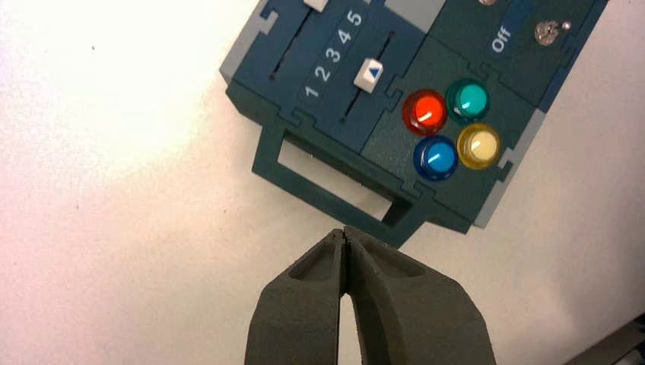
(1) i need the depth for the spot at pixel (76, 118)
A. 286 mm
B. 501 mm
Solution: A.
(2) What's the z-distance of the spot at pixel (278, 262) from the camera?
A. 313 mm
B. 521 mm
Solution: A.
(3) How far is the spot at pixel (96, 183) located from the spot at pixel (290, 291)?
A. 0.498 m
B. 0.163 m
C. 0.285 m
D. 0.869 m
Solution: C.
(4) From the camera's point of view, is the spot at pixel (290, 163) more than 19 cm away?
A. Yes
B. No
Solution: A.
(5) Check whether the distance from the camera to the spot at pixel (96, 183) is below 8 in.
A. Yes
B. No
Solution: B.
